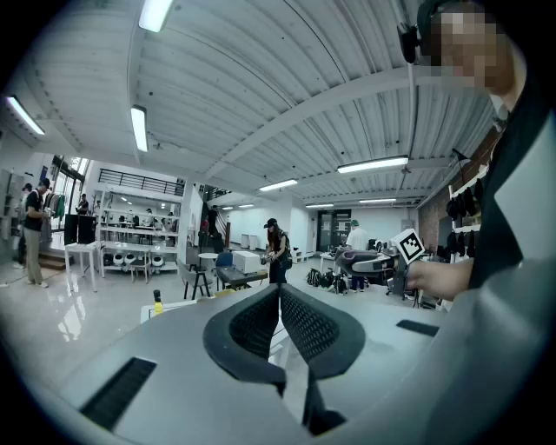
[INFO] range to the surface at x=218, y=259 (m): 2.33
[INFO] depth to the surface at x=366, y=201 (m): 4.24
[INFO] Euclidean the surface at x=314, y=275–the surface at x=159, y=228 (m): 4.43
[INFO] depth at the surface at x=314, y=275 (m): 3.25
[INFO] 3D dist the surface at x=366, y=201 to the surface at x=371, y=162 (m): 2.79
[INFO] Euclidean the surface at x=218, y=259–the surface at x=365, y=168 (m): 3.30
